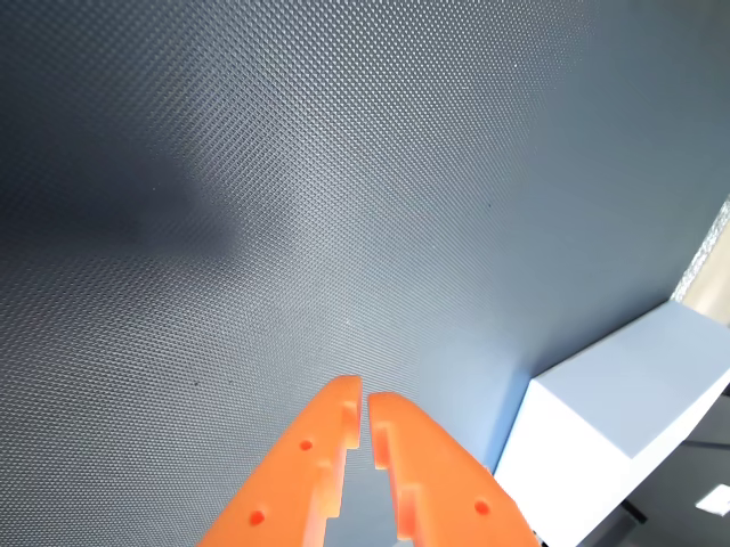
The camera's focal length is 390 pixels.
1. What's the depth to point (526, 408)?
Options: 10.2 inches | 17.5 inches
17.5 inches
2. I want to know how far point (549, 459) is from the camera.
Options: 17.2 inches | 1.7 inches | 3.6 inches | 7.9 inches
17.2 inches
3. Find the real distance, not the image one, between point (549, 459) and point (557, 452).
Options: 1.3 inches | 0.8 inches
0.8 inches
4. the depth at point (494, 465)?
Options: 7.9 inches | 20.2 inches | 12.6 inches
20.2 inches
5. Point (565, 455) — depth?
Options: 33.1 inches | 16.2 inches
16.2 inches
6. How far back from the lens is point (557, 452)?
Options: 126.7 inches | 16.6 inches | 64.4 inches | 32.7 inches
16.6 inches
